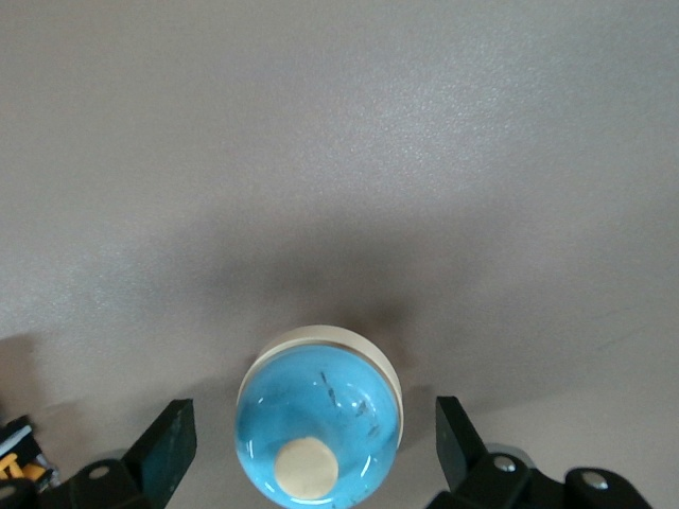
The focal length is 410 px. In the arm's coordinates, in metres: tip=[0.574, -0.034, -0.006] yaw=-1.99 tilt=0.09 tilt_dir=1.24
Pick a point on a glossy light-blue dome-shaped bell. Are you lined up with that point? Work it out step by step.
Glossy light-blue dome-shaped bell: pixel (319, 416)
Spot straight below the gripper: (314, 405)
Error right in the picture ≈ 0.007 m
Error up in the picture ≈ 0.014 m, after correcting for the viewing angle (in raw pixels, the point is below the landing spot)
Picture right, in the arm's axes = (cos(yaw), sin(yaw)) = (cos(-1.99), sin(-1.99)) = (-0.407, -0.913)
Picture up, in the arm's axes = (-sin(yaw), cos(yaw)) = (0.913, -0.407)
Move = error right × picture right + error up × picture up = 0.007 × (-0.407, -0.913) + 0.014 × (0.913, -0.407) = (0.010, -0.012) m
Target = tip + move = (0.574, -0.034) + (0.010, -0.012) = (0.584, -0.046) m
Length of the move = √(0.010² + (-0.012)²) = 0.016 m
Lined up (within 0.02 m)? 0.016 < 0.02, so yes
